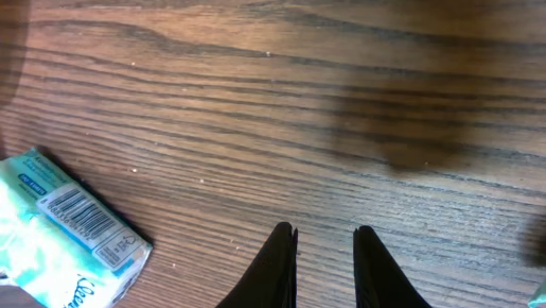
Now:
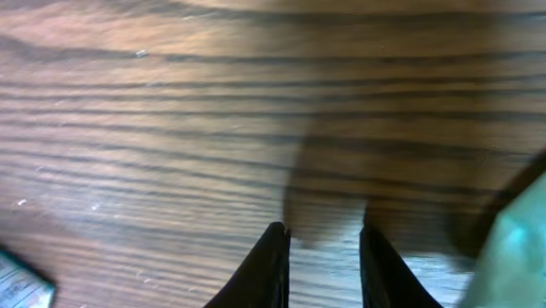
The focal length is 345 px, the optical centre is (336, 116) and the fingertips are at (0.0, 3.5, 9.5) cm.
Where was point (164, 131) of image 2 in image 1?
[279, 121]
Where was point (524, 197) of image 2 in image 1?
out of view
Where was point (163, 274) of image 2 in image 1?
[253, 244]
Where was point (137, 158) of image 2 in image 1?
[248, 143]
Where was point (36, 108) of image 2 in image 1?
[164, 92]
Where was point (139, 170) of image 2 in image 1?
[248, 153]
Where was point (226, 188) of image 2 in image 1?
[327, 175]
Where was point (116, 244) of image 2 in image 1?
[215, 214]
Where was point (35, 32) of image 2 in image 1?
[175, 28]
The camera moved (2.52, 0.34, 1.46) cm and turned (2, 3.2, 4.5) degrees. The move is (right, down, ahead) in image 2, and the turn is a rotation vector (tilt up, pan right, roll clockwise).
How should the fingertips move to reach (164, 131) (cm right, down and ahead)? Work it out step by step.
Match in image 1: (279, 121)
Lens distortion: small
Corrected for the turn = (279, 121) rotated by (-2, -3.2, -4.5) degrees = (260, 138)
Shift in x = 260 - 164 = 96 px
Pixels from centre = 260 - 336 = -76 px
Depth = (focal length · move right - pixels from centre · move ahead) / shift = (345 · 2.52 - (-76) · 1.46) / 96 = (869.4 - (-110.96)) / 96 = 980.36 / 96 = 10.2 cm
Right of the camera = (x - centre x) · depth / focal length = (164 - 336) · 10.2 / 345 = -5.1 cm
Down from the camera = (y - centre y) · depth / focal length = (131 - 116) · 10.2 / 345 = 0.4 cm
Offset = (right, down, depth) - fingertips = (-5.1, 0.4, 10.2) - (0.0, 3.5, 9.5) = (-5.1, -3.1, 0.7) cm
Would the fingertips close on that exact spot? no
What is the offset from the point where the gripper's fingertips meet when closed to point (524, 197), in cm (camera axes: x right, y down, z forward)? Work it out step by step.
Match in image 1: out of view, so can't triangulate
Depth by eye ≈ 8.2 cm
Right of the camera = (x - centre x) · depth / focal length = (524 - 336) · 8.2 / 345 = 4.5 cm
Down from the camera = (y - centre y) · depth / focal length = (197 - 116) · 8.2 / 345 = 1.9 cm
Offset = (right, down, depth) - fingertips = (4.5, 1.9, 8.2) - (0.0, 3.5, 9.5) = (4.5, -1.6, -1.3) cm
Would the fingertips close on that exact spot? no
